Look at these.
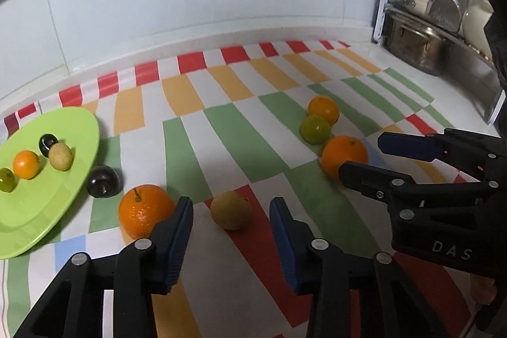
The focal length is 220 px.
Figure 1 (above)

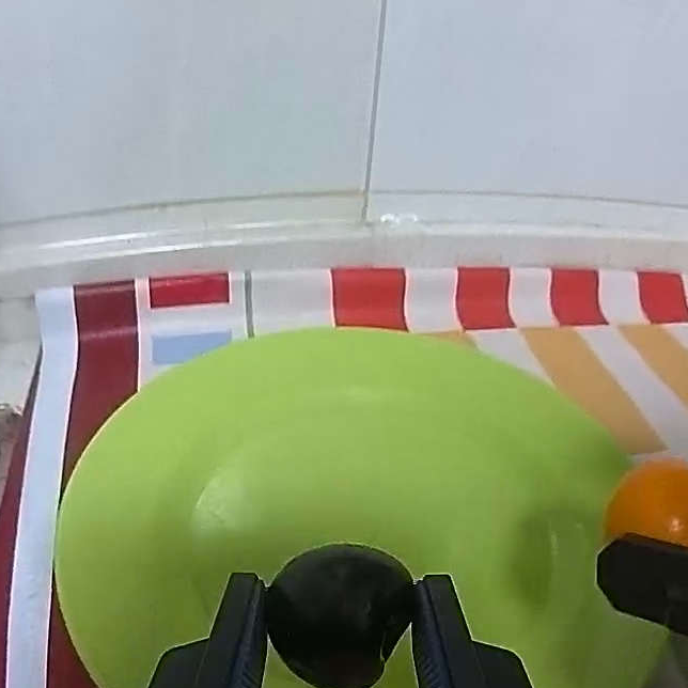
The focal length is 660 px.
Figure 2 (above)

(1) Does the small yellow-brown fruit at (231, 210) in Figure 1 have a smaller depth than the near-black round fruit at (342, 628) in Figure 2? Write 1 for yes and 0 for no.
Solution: 0
